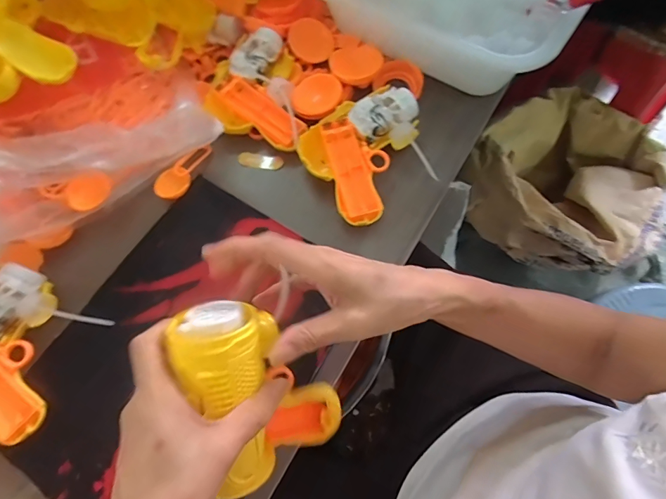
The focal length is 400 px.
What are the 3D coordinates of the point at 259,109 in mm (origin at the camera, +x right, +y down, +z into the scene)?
(-85, -161, 452)

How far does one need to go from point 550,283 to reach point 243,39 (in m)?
0.922

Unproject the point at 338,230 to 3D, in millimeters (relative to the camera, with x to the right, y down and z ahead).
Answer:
(6, -22, 434)

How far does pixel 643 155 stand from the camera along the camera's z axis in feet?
3.002

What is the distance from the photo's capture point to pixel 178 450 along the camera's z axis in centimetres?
22.4

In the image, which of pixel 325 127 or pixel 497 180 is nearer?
pixel 325 127

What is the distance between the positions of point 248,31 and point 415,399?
512 millimetres

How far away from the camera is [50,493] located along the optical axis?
342 mm

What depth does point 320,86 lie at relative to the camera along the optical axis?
0.450 metres

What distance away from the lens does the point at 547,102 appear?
0.936 meters

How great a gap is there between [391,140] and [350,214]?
3.78 inches

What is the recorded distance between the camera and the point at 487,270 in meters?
1.020

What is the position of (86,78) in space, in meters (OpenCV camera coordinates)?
(-0.274, -0.190, 0.435)

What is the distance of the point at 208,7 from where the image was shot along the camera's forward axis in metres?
0.471

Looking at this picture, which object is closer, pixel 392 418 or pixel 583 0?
pixel 583 0

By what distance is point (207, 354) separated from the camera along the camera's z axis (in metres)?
0.240

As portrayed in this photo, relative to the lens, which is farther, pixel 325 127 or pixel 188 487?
pixel 325 127

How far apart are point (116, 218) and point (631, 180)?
1.033m

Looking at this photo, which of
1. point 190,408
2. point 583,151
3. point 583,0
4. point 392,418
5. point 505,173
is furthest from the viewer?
point 583,151

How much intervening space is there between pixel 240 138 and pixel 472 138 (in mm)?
314

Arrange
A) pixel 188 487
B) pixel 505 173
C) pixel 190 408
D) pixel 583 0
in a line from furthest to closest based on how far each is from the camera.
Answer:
1. pixel 505 173
2. pixel 583 0
3. pixel 190 408
4. pixel 188 487

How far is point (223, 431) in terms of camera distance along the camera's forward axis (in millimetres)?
238

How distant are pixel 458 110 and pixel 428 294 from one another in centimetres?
32.6
